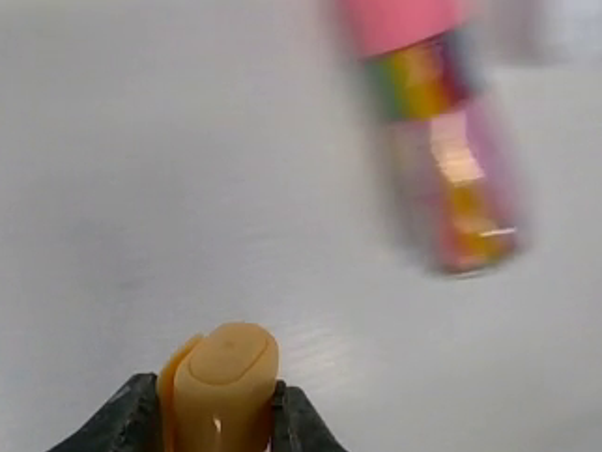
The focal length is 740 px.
Need the closer of point (268, 378) and point (307, 73) to the camera.
Point (268, 378), I think.
In terms of distance from the camera, does point (539, 172) exceed point (354, 309)?
yes
Relative to point (453, 167), how far back does point (543, 10) sit?
It's 2.7 inches deeper.
